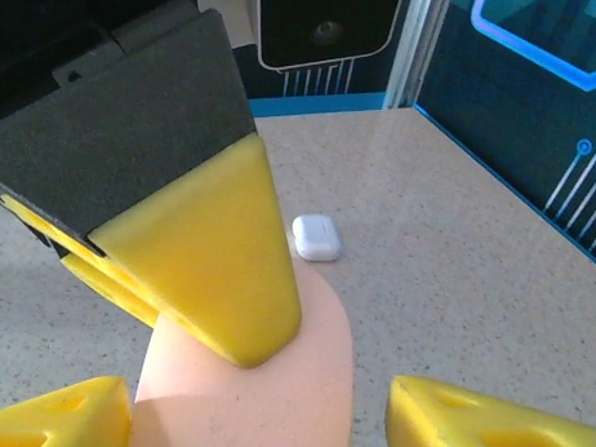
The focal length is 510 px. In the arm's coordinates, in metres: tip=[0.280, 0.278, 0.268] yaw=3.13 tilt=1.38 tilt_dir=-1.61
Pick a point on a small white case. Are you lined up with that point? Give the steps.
Small white case: at (316, 234)
Where the gripper would land if lowered straight down: (258, 402)
Error right in the picture: about 0.093 m
Error up in the picture: about 0.339 m
Picture right, in the arm's axes = (cos(yaw), sin(yaw)) = (cos(3.13), sin(3.13)) = (-1.000, 0.012)
Picture up, in the arm's axes = (-sin(yaw), cos(yaw)) = (-0.012, -1.000)
Move = error right * picture right + error up * picture up = 0.093 * (-1.000, 0.012) + 0.339 * (-0.012, -1.000) = (-0.097, -0.338) m
New position = tip + move = (0.280, 0.278) + (-0.097, -0.338) = (0.183, -0.060) m
Length of the move = sqrt((-0.097)^2 + (-0.338)^2) = 0.352 m
Lined up (within 0.02 m)? 0.352 >= 0.02, so no
